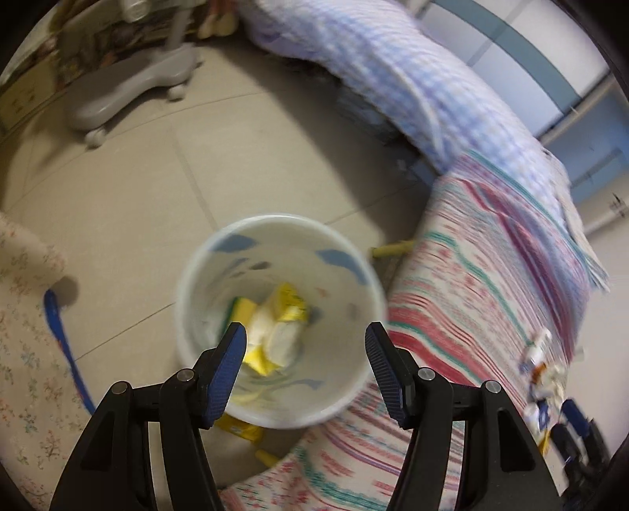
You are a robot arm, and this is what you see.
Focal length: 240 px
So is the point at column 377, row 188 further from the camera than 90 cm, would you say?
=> Nope
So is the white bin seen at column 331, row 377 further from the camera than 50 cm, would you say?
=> Nope
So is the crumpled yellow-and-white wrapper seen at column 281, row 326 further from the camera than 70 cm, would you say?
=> Nope
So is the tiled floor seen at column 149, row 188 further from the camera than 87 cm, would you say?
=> Nope
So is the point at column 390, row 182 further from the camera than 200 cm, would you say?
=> Nope
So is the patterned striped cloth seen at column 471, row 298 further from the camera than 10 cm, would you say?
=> Yep
